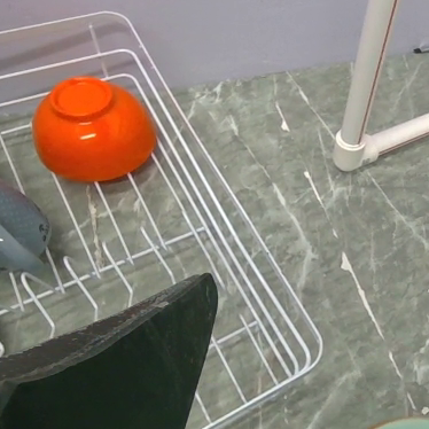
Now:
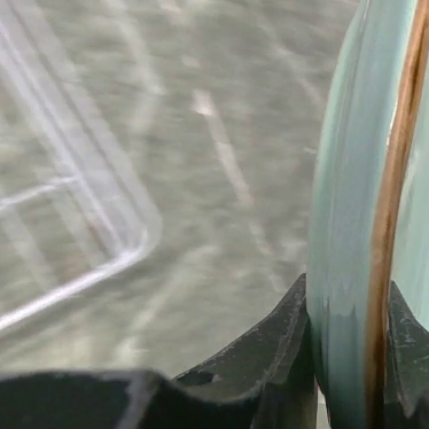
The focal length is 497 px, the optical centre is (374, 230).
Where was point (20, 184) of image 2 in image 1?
[223, 330]
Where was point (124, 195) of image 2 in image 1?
[292, 334]
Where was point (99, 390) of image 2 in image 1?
on the gripper
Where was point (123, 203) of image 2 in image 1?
[291, 340]
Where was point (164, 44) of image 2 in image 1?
[316, 222]
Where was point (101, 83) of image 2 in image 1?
[275, 254]
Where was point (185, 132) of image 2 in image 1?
[332, 284]
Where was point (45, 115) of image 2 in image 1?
[240, 280]
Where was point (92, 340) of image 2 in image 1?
out of view
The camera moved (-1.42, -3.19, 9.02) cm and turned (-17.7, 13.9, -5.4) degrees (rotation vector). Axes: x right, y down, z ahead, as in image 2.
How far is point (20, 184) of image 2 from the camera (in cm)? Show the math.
Match in image 1: (223, 330)
Lens distortion: too large to triangulate
Estimated depth ~ 32.1 cm
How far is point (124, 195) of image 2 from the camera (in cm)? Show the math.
Match in image 1: (292, 334)
Lens distortion: small
With the camera's turn undone = (292, 334) rotated by (17.7, -13.9, 5.4) degrees = (159, 165)
Disparity in x = 159 - 124 = 35 px
Pixels from centre = 159 - 374 = -215 px
Depth = (focal length * move right - pixels from centre * move ahead) / disparity = (497 * (-1.42) - (-215) * 9.02) / 35 = (-705.74 - (-1939.3)) / 35 = 1233.56 / 35 = 35.2 cm
